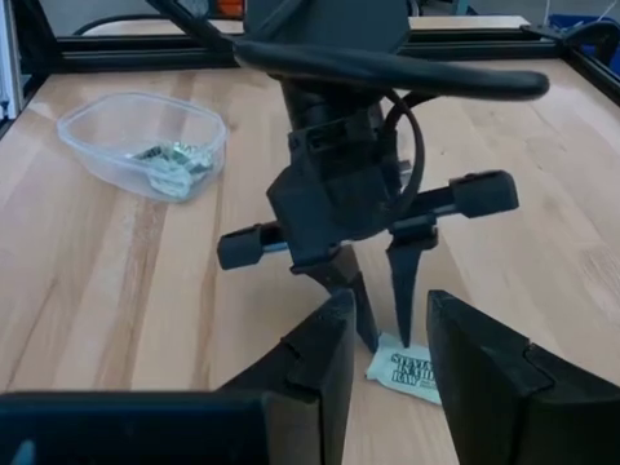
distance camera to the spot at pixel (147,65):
56cm
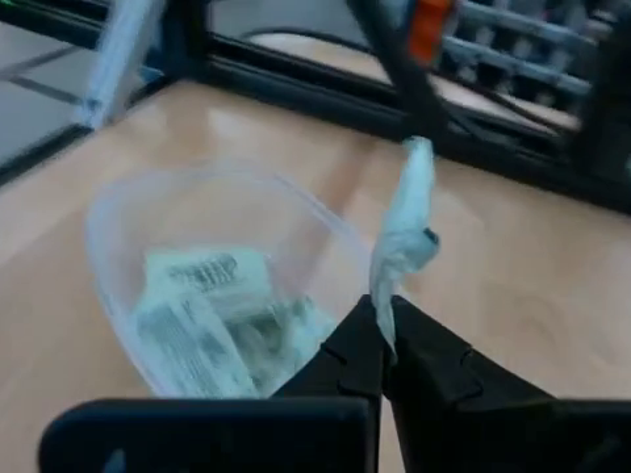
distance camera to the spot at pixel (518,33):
165cm
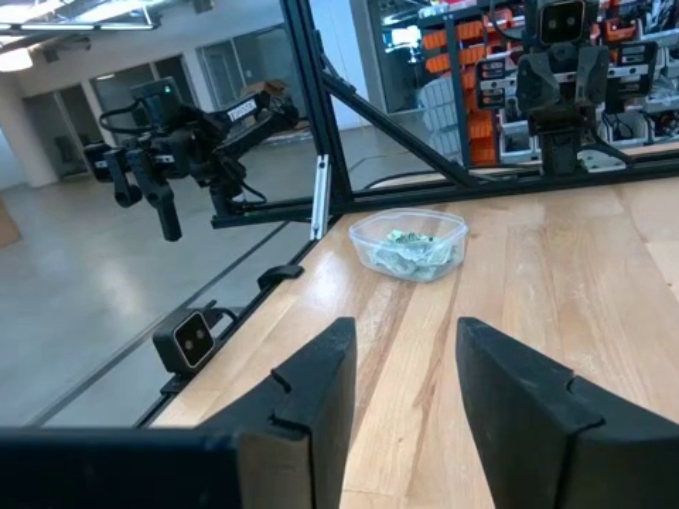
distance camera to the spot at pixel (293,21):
71cm
